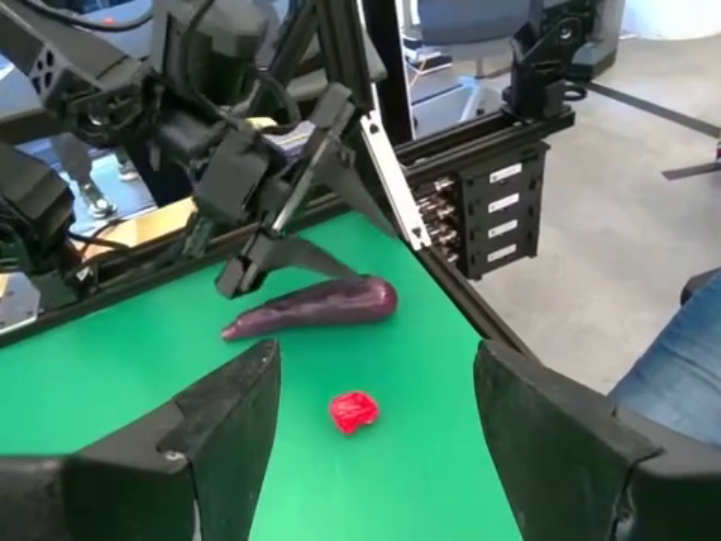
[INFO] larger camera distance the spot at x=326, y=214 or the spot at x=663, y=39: The spot at x=663, y=39.
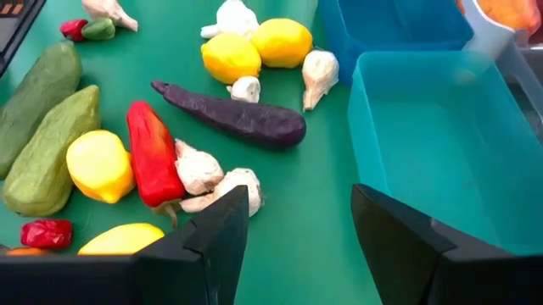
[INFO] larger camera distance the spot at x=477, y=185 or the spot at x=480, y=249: The spot at x=477, y=185.
